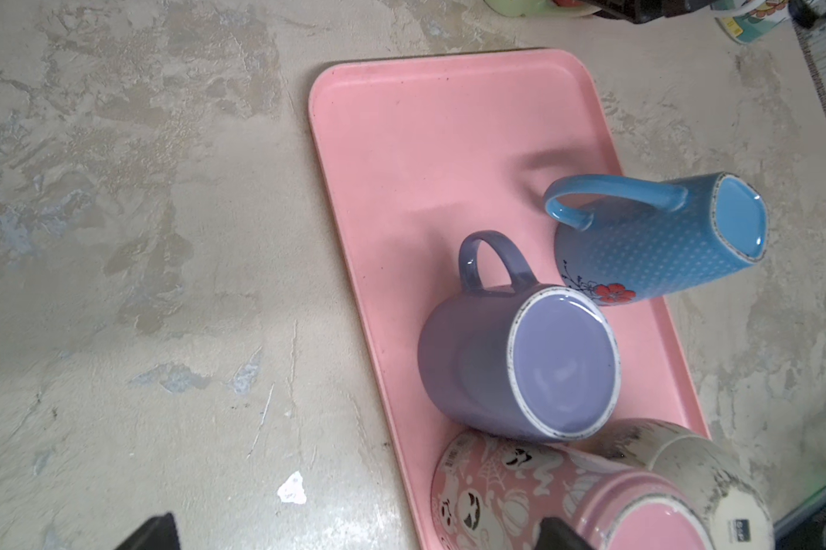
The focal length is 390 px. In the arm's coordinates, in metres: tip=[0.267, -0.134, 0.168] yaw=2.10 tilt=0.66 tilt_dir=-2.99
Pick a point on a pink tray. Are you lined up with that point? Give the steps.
Pink tray: pixel (447, 138)
Going straight down, the gripper lands at: (280, 401)
Error right in the image ≈ 0.126 m
Error up in the image ≈ 0.181 m
Image right, in the arm's axes = (cos(yaw), sin(yaw)) = (cos(2.10), sin(2.10)) = (-0.505, 0.863)
Image up, in the arm's axes = (-sin(yaw), cos(yaw)) = (-0.863, -0.505)
Move = error right × image right + error up × image up = 0.126 × (-0.505, 0.863) + 0.181 × (-0.863, -0.505) = (-0.220, 0.017) m
New position = tip + move = (0.267, -0.134) + (-0.220, 0.017) = (0.047, -0.117) m
Length of the move = √((-0.220)² + 0.017²) = 0.221 m
Lined up (within 0.02 m)? 0.221 ≥ 0.02, so no
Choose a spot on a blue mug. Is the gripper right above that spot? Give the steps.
Blue mug: pixel (658, 238)
Going straight down, the gripper lands at: (280, 401)
Error right in the image ≈ 0.230 m
Error up in the image ≈ 0.095 m
Image right, in the arm's axes = (cos(yaw), sin(yaw)) = (cos(2.10), sin(2.10)) = (-0.505, 0.863)
Image up, in the arm's axes = (-sin(yaw), cos(yaw)) = (-0.863, -0.505)
Move = error right × image right + error up × image up = 0.230 × (-0.505, 0.863) + 0.095 × (-0.863, -0.505) = (-0.198, 0.151) m
New position = tip + move = (0.267, -0.134) + (-0.198, 0.151) = (0.069, 0.017) m
Length of the move = √((-0.198)² + 0.151²) = 0.249 m
Lined up (within 0.02 m)? 0.249 ≥ 0.02, so no
